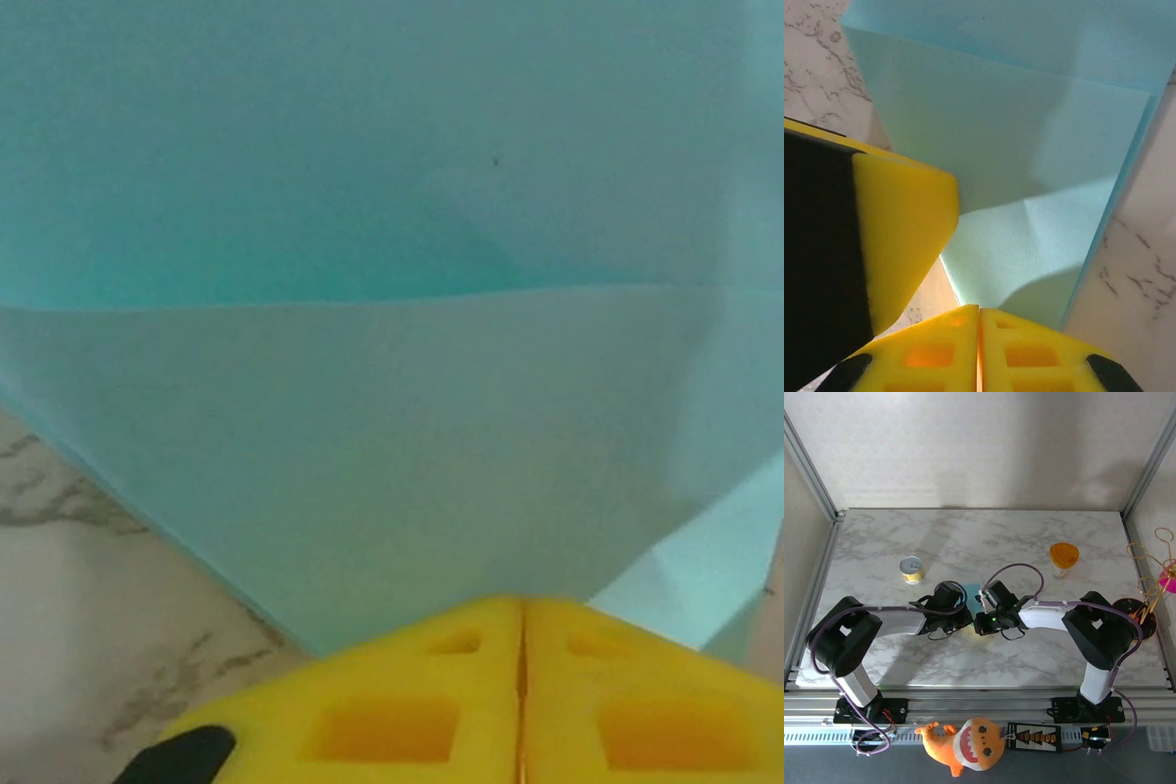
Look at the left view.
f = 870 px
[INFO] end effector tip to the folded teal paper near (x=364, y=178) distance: 5.3 cm
